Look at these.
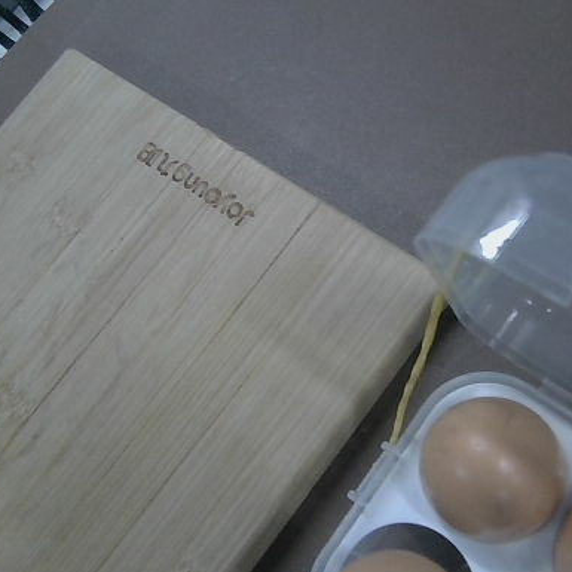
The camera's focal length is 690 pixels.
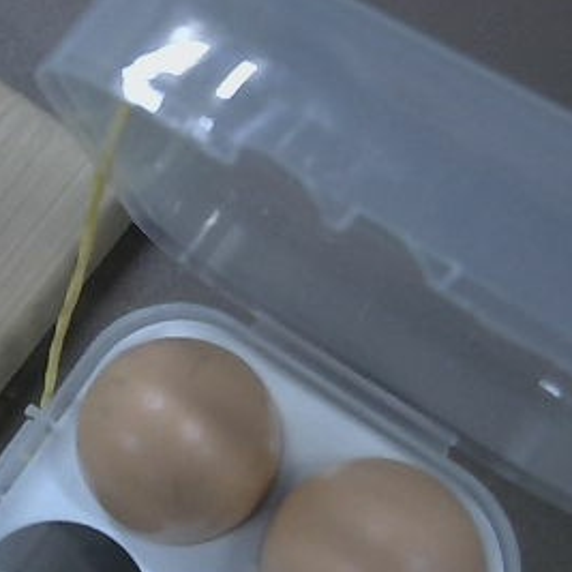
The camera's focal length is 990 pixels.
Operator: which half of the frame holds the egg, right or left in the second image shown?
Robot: left
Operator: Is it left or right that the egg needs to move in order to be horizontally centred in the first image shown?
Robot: left
